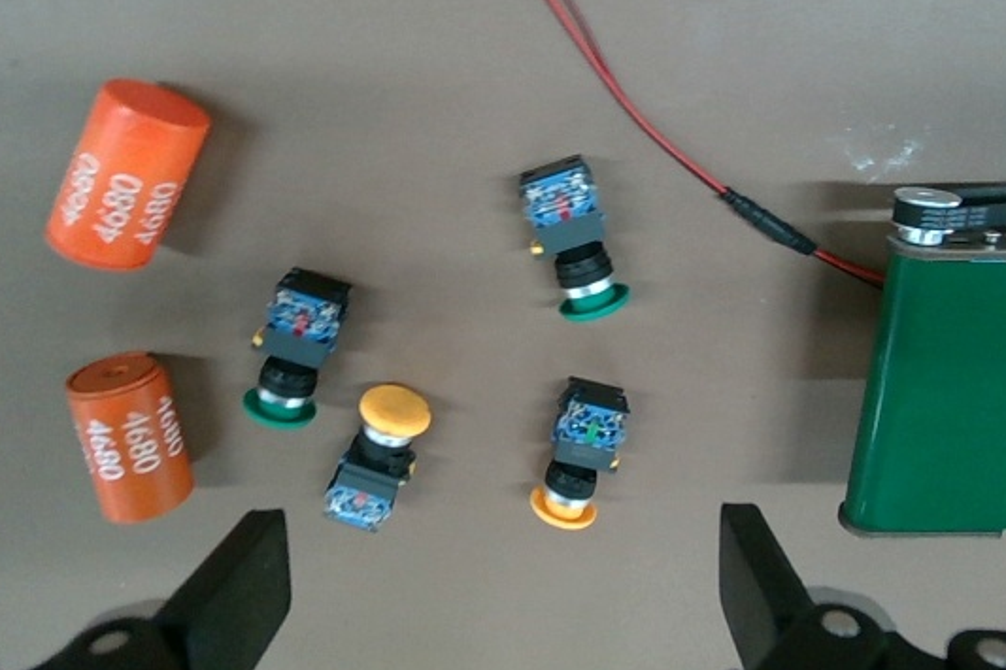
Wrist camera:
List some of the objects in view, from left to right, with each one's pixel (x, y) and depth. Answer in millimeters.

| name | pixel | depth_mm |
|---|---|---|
| orange cylinder | [129, 433] | 373 |
| orange cylinder | [138, 146] | 322 |

